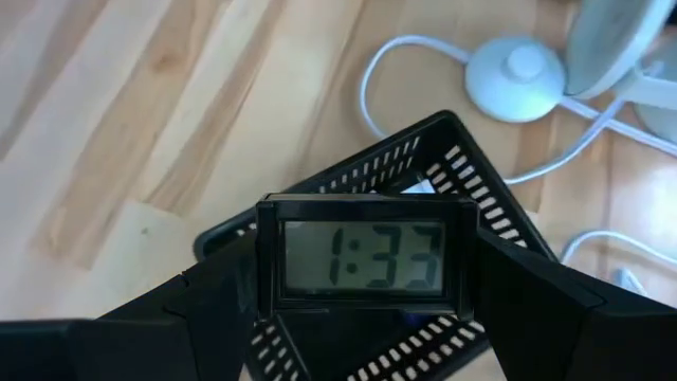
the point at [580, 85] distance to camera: 9in.
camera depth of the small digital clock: 4in.
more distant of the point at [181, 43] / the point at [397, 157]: The point at [181, 43].
